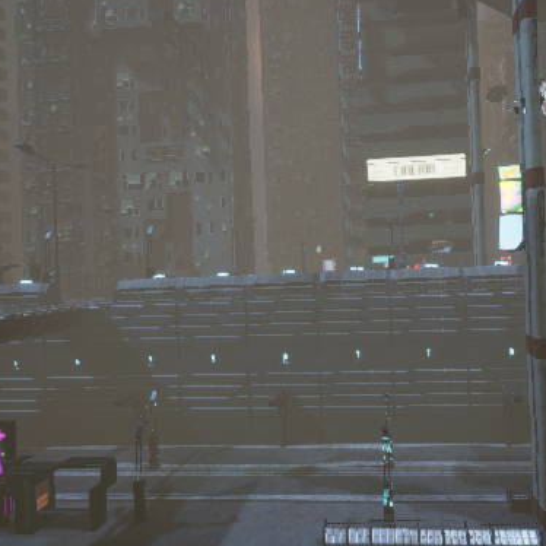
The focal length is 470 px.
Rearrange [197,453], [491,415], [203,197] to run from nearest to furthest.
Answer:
1. [491,415]
2. [197,453]
3. [203,197]

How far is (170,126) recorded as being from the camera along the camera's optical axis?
58647 millimetres

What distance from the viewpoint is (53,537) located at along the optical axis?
93.6 feet

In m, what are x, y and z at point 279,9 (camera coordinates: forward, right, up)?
(78.98, 1.58, 44.52)

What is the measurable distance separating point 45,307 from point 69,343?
3.85m

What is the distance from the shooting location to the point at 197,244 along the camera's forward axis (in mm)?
56264

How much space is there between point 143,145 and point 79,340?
2523cm

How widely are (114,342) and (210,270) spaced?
1577 centimetres

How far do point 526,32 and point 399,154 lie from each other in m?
25.1

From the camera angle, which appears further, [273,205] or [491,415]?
[273,205]

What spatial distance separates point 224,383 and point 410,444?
16.2 metres

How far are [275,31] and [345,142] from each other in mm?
35254

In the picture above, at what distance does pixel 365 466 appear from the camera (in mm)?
33363

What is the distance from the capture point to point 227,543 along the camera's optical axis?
2566 cm

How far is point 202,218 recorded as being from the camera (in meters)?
56.1

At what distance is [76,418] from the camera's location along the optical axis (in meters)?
43.8

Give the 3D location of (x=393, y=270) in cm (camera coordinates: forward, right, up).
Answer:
(3785, 1019, 20)

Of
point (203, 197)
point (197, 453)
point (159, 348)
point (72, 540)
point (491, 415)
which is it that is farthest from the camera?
point (203, 197)

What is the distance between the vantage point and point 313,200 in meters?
76.3

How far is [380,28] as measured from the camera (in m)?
49.4

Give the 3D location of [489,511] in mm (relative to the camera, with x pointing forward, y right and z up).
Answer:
(25345, 12497, -13723)

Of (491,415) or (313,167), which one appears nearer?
(491,415)

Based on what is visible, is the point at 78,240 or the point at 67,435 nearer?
the point at 67,435
